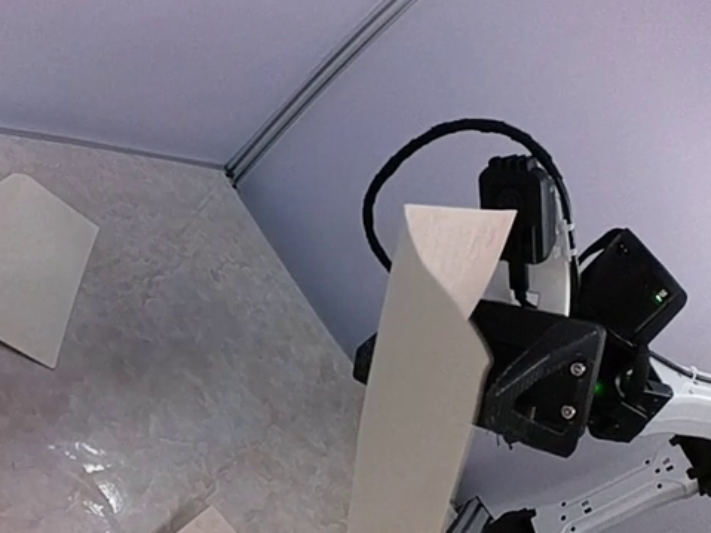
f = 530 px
### how far between the point at (55, 325) and the point at (177, 293)
In cm, please.
18.5 centimeters

### What's the distance to the point at (55, 325) from the camera position, in cm?
44.3 centimeters

### Which is nearer to us in this shot, the point at (315, 3) or the point at (177, 293)?
The point at (177, 293)

### Please report the distance between the lens and the point at (625, 109). In cm, please.
68.6 centimeters

### What's the distance to the point at (52, 409) from the camera position, in cm?
38.3 centimeters

### So how far away from us is the point at (569, 33) in this picture, in cm?
72.1 centimeters

### Give an estimate of the distance between the point at (569, 33) and the point at (52, 409). In cm, please.
83.3 centimeters

